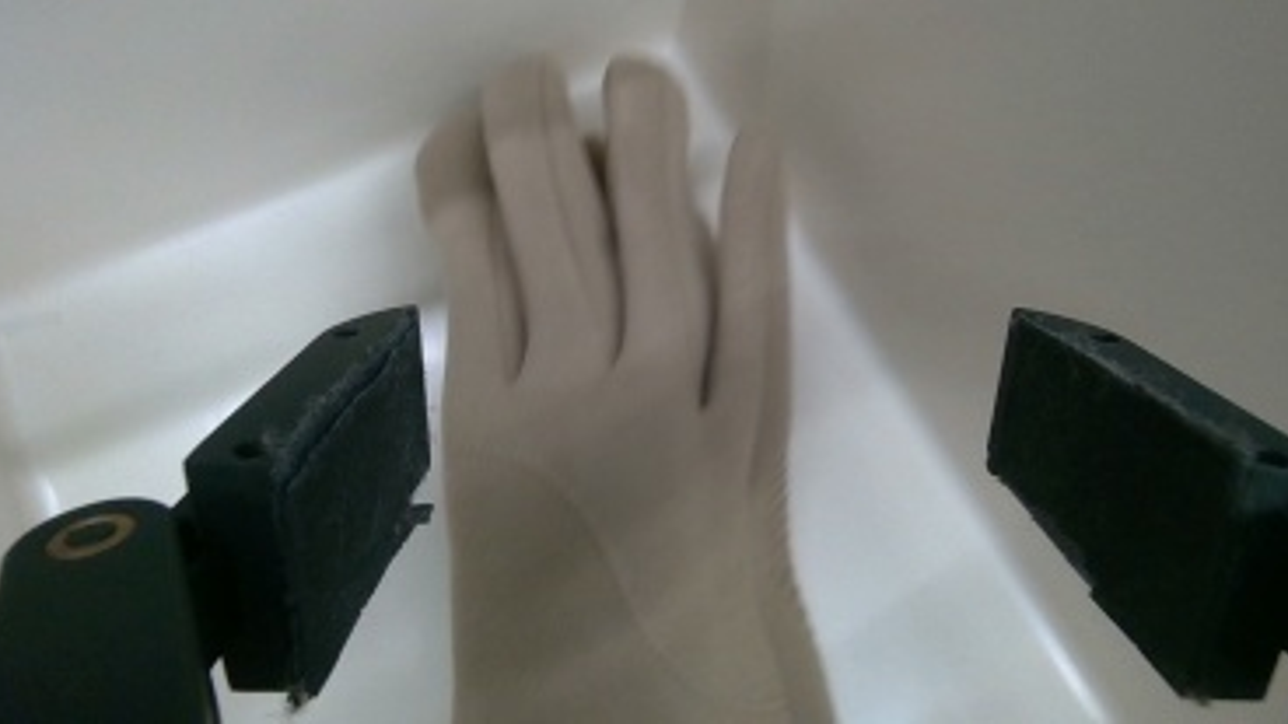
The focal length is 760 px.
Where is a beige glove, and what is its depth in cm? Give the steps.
Pixel: (614, 403)
Edges: (445, 406), (787, 382)
Apparent size = sqrt((787 - 445)**2 + (406 - 382)**2) = 343 px
Physical size ~ 9.1 cm
Distance = focal length * physical size / apparent size = 760 * 9.1 / 343 = 20.2 cm
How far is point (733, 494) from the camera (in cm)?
19.6
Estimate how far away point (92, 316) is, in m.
0.199
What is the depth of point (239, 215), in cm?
21.2
